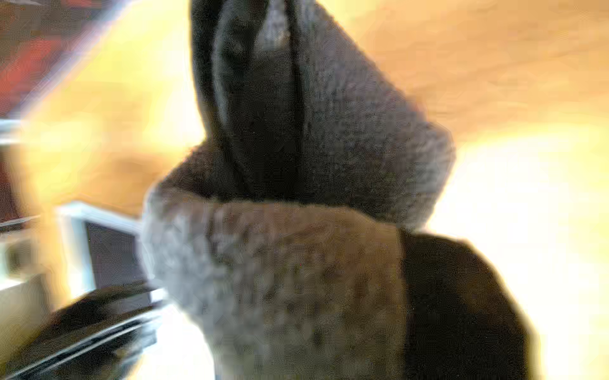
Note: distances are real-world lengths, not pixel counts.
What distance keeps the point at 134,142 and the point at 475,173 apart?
351 millimetres

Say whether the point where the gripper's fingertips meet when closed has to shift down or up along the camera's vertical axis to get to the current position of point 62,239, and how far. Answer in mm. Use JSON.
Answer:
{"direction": "down", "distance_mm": 40}

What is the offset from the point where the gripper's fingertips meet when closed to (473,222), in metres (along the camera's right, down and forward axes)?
(0.104, -0.031, 0.036)

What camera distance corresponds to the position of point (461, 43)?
123 mm

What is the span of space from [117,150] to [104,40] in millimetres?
129

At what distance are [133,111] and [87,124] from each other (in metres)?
0.120

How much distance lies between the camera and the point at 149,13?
0.228m

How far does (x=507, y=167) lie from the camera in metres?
0.122

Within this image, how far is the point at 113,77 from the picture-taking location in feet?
0.890

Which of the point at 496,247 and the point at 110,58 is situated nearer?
the point at 496,247

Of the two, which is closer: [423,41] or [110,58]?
[423,41]

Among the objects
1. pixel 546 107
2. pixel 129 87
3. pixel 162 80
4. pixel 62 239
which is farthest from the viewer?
pixel 62 239

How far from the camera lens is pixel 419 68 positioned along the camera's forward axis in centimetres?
13.3

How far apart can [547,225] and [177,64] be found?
0.317m

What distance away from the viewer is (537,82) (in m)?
0.113

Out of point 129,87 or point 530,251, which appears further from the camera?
point 129,87

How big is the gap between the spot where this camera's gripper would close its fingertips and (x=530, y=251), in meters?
0.134

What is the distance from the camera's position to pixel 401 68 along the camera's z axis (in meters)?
0.137

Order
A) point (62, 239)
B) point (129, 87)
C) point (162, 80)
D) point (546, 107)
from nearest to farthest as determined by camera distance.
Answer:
1. point (546, 107)
2. point (162, 80)
3. point (129, 87)
4. point (62, 239)

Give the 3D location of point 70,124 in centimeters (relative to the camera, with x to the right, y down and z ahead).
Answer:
(-37.2, -9.6, 33.8)

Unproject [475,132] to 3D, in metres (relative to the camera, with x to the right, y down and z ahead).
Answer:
(0.101, -0.031, 0.126)

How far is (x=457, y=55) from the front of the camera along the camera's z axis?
12.5 centimetres

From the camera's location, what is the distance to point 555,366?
126mm

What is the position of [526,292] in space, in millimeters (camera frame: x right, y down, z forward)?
(131, 57, 126)

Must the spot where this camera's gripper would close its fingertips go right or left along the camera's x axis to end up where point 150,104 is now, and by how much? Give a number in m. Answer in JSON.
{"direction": "left", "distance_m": 0.180}

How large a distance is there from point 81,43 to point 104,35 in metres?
0.061

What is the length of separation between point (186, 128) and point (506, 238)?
280 mm
